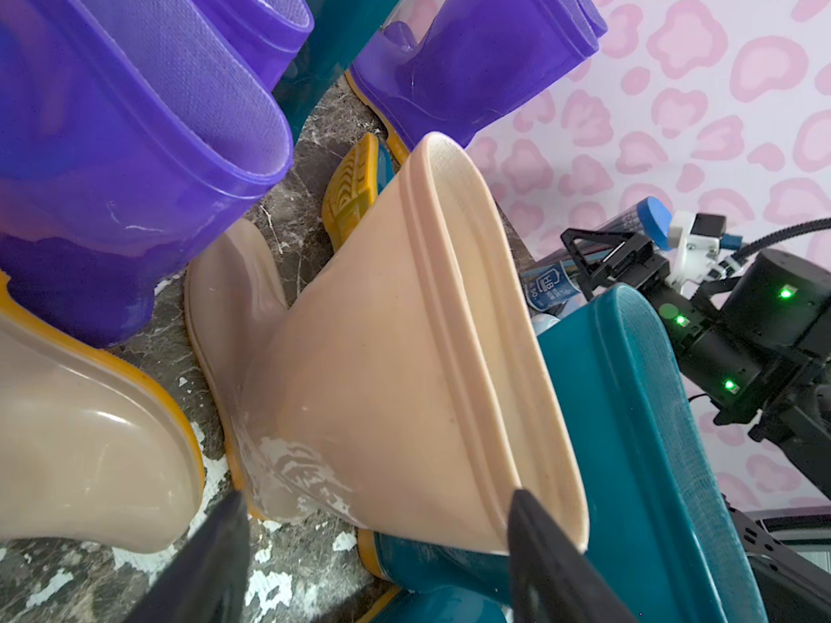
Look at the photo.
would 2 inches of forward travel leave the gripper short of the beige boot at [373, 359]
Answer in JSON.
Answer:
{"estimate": true}
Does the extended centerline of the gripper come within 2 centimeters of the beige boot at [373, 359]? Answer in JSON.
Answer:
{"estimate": false}
